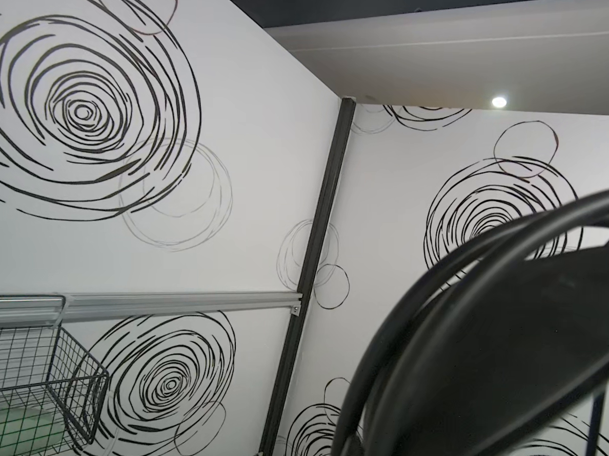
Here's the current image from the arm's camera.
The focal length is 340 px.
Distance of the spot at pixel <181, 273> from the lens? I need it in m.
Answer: Somewhere near 0.718 meters.
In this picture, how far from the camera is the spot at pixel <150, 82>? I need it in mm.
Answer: Depth: 622 millimeters.
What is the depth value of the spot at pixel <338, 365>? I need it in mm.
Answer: About 876 millimeters from the camera.
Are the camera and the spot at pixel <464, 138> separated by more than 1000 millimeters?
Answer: No.
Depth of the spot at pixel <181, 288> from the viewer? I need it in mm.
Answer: Approximately 724 millimeters.
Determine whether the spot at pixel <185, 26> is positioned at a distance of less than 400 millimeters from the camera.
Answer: No.
